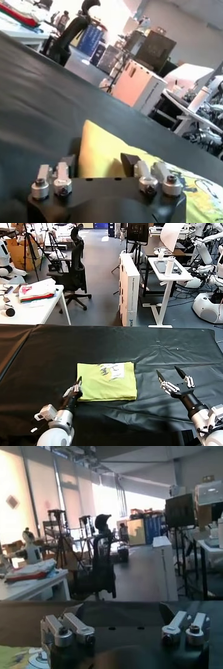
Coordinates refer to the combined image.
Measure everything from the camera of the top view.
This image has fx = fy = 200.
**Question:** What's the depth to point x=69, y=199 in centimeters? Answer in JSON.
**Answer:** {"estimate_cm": 14.0}

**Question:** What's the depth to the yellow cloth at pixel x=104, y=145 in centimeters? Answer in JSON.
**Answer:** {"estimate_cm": 27.4}

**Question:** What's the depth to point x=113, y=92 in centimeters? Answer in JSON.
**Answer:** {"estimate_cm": 187.6}

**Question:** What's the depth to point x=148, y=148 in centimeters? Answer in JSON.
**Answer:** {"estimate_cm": 40.4}

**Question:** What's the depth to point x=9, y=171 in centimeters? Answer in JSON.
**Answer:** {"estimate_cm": 17.1}

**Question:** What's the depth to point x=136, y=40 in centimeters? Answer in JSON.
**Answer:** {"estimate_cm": 324.9}

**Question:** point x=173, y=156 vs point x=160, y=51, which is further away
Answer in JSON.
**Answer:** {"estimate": "point x=160, y=51"}

